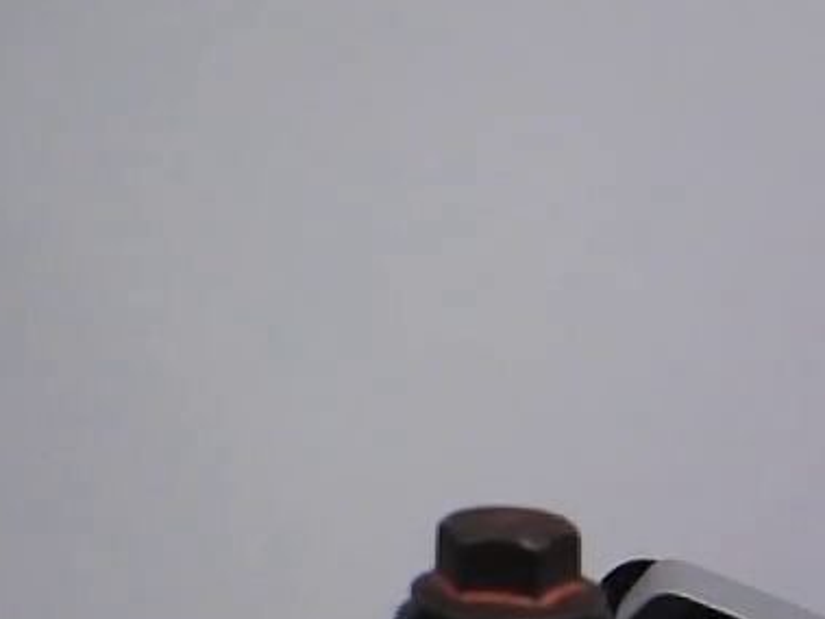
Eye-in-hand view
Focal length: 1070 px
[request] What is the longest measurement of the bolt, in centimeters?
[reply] Roughly 1.5 cm.
